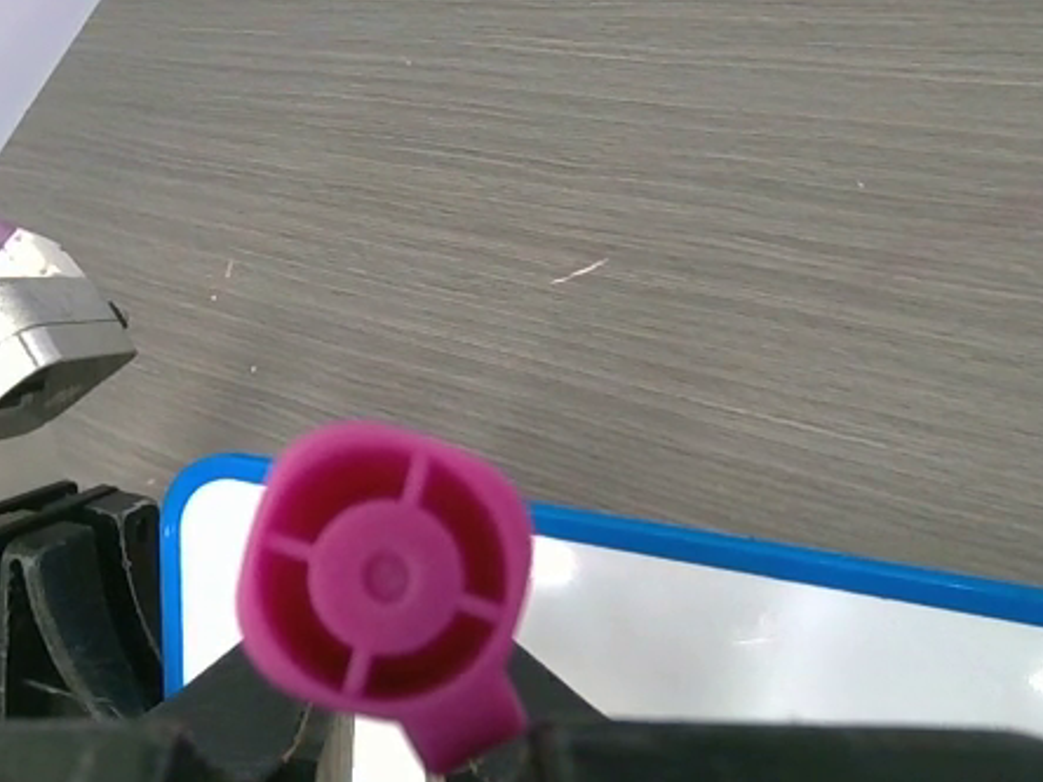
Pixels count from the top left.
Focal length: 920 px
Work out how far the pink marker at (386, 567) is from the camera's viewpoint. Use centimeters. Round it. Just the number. 7
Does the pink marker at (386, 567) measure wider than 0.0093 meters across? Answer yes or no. yes
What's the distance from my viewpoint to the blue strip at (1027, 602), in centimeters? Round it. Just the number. 15
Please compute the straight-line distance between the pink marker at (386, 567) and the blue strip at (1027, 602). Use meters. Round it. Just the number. 0.13
